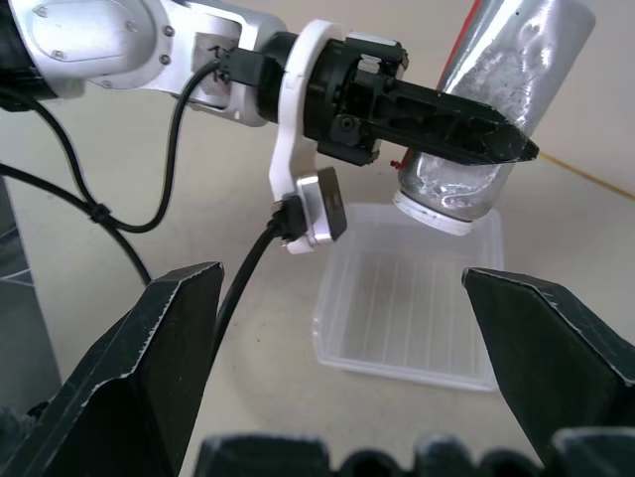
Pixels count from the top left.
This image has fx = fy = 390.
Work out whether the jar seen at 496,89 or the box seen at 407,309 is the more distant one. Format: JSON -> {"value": "box"}
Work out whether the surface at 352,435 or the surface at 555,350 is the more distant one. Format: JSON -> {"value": "surface at 352,435"}
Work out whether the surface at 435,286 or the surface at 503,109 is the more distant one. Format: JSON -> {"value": "surface at 435,286"}
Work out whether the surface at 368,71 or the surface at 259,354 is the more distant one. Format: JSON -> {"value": "surface at 259,354"}
